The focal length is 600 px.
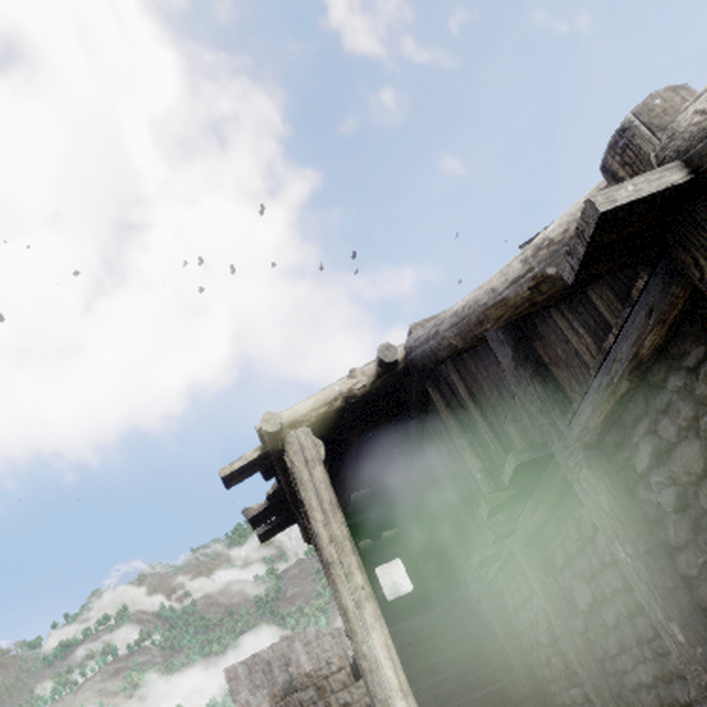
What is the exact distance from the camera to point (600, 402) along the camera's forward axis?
423 cm

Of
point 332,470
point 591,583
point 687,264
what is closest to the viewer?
point 687,264

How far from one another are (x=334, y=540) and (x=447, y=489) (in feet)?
9.28

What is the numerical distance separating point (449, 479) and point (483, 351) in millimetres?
3263

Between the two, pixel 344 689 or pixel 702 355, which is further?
pixel 344 689

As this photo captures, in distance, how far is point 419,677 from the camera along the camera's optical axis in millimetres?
10065

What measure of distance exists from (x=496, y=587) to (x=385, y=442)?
3.05 meters

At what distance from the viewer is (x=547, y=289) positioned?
4.48 meters

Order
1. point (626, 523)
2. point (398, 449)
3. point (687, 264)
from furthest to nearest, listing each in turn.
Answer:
point (398, 449), point (626, 523), point (687, 264)

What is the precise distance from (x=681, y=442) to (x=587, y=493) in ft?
3.81

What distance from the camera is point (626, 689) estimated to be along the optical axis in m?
5.35

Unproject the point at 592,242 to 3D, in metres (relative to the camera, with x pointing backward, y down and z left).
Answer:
(-2.91, -0.49, -1.11)

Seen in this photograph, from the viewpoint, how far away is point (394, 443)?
34.2 feet

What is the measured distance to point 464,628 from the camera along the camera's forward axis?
1053cm

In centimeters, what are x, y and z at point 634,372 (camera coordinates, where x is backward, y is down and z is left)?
(-385, 14, -177)

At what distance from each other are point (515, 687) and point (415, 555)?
11.1 feet

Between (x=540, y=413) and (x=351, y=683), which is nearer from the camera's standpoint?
(x=540, y=413)

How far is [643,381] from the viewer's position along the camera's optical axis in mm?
3897

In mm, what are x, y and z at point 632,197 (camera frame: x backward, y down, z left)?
(-2798, -662, -1225)

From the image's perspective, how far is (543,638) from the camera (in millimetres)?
6993

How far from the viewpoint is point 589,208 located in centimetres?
284

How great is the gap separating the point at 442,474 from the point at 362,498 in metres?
3.06

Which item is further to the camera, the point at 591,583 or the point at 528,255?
the point at 591,583
